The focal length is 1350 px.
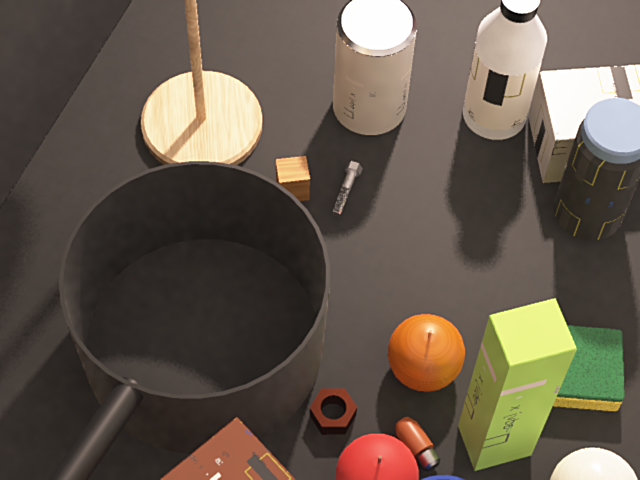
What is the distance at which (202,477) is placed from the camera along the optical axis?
826mm

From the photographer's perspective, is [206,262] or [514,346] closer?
[514,346]

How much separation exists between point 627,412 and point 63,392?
448mm

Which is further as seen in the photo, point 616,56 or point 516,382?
point 616,56

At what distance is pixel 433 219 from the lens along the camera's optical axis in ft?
3.801

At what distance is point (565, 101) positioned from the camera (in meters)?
1.141

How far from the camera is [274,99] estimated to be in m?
1.219

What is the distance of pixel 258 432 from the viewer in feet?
3.412

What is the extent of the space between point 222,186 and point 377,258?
0.155 meters

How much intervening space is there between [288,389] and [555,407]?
222 millimetres

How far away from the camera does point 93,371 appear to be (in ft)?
3.230

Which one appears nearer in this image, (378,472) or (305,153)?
(378,472)

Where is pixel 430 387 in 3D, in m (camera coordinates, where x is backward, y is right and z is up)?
(-1.048, 0.086, -0.115)

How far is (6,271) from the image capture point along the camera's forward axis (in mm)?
1125

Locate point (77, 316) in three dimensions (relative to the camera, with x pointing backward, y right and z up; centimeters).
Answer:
(-104.8, -18.8, -5.9)

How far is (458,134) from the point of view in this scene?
1.204m

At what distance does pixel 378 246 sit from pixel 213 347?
0.167 m

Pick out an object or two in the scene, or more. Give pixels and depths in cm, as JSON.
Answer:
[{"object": "block", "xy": [294, 176], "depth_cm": 113.8}, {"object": "jar", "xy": [600, 170], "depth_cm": 105.6}]
